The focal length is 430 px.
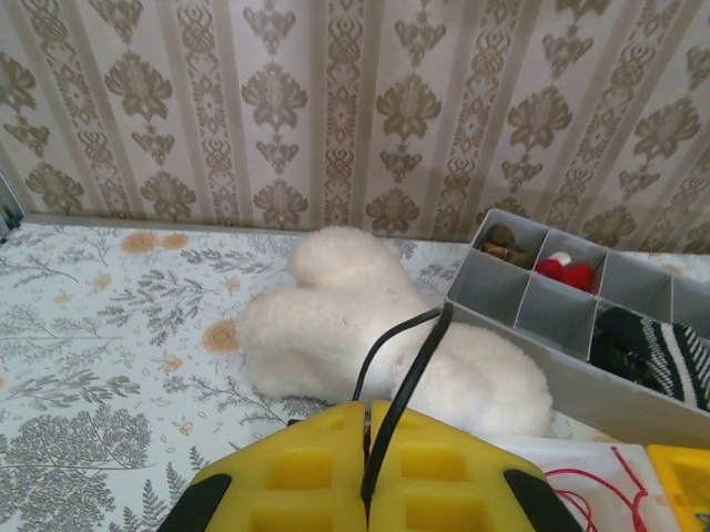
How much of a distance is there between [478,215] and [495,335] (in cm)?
25.2

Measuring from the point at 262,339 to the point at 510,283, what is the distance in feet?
0.791

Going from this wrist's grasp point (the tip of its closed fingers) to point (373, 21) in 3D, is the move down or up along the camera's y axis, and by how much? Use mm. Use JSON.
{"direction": "up", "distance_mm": 263}

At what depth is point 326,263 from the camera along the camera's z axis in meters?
0.337

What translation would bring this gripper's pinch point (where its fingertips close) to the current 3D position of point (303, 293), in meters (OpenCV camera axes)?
(-0.043, -0.015, 0.225)

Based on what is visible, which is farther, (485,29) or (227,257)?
(227,257)

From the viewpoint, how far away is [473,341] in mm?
316

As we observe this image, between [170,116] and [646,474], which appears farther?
[170,116]

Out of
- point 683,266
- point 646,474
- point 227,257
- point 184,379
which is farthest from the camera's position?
point 683,266

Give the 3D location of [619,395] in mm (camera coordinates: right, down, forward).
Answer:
(201, 99, 330)

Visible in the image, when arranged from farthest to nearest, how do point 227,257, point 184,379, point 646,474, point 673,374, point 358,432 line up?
1. point 227,257
2. point 184,379
3. point 673,374
4. point 646,474
5. point 358,432

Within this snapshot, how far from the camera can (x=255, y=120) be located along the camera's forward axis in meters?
0.471

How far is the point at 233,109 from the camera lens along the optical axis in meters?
0.462

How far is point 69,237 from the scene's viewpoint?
0.506 metres

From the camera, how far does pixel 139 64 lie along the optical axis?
0.433 metres

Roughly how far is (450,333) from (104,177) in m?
0.459

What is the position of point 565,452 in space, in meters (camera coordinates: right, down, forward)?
(0.137, 0.123, 0.283)

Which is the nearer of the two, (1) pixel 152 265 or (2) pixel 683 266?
(1) pixel 152 265

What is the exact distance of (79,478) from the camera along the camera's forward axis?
1.056 ft

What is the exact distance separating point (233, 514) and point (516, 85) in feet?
1.554

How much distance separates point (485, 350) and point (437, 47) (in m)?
0.292

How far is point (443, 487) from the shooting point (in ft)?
0.198

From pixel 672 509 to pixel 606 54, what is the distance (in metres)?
0.389

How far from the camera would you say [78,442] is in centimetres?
34.0

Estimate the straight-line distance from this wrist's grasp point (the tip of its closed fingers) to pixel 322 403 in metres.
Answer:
0.300

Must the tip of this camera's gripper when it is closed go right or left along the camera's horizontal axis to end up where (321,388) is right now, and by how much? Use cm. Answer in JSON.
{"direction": "left", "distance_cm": 3.2}

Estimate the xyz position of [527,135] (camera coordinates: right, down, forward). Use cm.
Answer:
(18.6, -14.5, 47.5)
